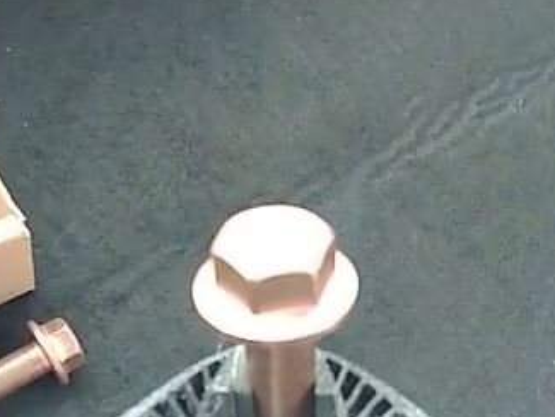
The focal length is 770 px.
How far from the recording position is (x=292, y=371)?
0.378 ft

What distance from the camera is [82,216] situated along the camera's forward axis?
25.6 cm

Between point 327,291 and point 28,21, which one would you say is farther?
point 28,21

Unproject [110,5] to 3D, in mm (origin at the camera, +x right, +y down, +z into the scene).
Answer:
(-62, -75, 302)

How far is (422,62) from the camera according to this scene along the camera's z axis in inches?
13.21

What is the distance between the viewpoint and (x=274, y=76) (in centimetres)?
30.8

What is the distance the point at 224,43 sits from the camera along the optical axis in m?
0.31

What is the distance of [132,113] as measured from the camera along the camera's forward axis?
281 mm

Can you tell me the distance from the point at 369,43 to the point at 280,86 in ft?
0.17

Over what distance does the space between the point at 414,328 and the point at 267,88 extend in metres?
0.11

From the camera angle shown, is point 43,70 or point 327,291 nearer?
point 327,291

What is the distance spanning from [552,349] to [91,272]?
16.4 cm

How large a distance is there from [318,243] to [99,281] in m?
0.15

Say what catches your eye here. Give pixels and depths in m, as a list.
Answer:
- bolt (272, 274): 0.106 m

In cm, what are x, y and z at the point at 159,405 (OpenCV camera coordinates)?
(-1.7, 2.9, 11.4)

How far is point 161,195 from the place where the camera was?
0.27 m

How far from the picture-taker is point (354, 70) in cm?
32.1
